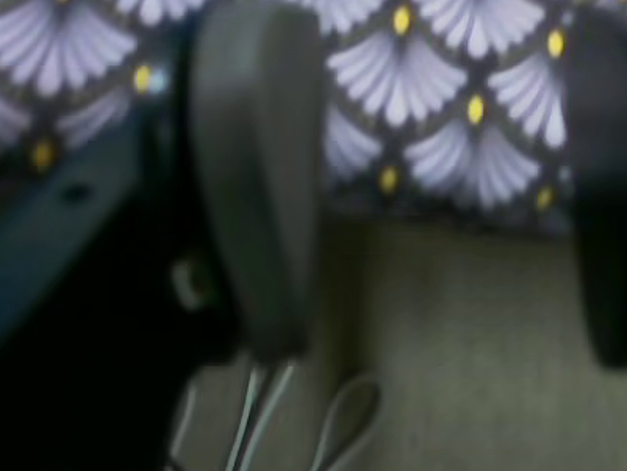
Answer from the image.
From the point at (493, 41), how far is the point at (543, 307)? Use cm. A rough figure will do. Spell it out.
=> Seventy-eight centimetres.
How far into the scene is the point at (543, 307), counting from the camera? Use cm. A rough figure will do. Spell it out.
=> Ninety-four centimetres.
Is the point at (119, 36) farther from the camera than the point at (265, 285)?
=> Yes.
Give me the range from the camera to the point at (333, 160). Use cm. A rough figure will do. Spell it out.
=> Twenty centimetres.
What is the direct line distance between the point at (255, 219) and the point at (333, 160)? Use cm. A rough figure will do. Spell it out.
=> Eleven centimetres.
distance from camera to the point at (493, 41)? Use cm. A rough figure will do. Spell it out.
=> Twenty centimetres.
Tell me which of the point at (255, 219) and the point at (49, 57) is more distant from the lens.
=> The point at (49, 57).
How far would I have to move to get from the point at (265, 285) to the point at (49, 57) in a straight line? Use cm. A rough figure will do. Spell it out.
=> Thirteen centimetres.
